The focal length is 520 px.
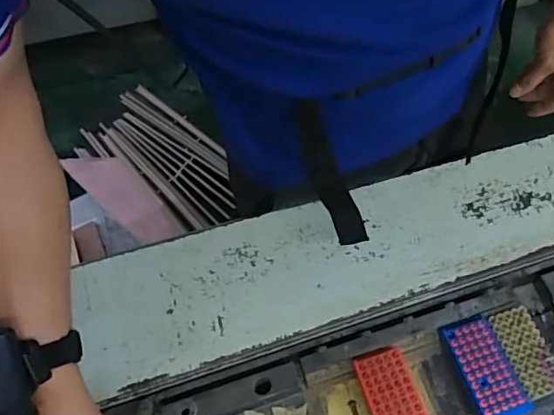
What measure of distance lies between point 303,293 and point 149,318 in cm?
16.9

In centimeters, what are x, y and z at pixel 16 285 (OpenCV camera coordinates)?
(-19.8, 6.0, 42.2)

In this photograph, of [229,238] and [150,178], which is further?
[150,178]

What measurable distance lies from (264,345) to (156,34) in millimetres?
1730

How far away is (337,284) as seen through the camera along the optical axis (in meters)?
0.58

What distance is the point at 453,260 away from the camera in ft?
1.91

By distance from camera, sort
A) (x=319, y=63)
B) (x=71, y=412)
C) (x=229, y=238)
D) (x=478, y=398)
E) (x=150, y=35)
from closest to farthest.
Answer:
(x=319, y=63) < (x=71, y=412) < (x=478, y=398) < (x=229, y=238) < (x=150, y=35)

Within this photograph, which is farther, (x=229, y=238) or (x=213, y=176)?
(x=213, y=176)

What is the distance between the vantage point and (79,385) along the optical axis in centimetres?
45.5

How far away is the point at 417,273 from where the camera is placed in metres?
0.58

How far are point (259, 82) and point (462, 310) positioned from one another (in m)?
0.37

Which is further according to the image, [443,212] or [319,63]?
[443,212]

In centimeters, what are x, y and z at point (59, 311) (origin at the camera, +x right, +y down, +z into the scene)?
(-17.6, 8.5, 44.4)

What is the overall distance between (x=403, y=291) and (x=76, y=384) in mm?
335

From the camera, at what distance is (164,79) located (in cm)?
200.8

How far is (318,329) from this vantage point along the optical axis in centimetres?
55.4

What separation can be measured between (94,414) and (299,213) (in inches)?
12.02

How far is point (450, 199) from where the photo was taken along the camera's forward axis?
633 mm

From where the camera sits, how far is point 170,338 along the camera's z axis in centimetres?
56.3

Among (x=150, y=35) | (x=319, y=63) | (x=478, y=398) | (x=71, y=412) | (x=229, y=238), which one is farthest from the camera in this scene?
(x=150, y=35)

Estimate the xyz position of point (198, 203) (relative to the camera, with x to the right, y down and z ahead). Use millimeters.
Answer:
(-142, -7, 982)

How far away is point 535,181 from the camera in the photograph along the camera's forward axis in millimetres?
636

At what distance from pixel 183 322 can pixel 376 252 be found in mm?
229
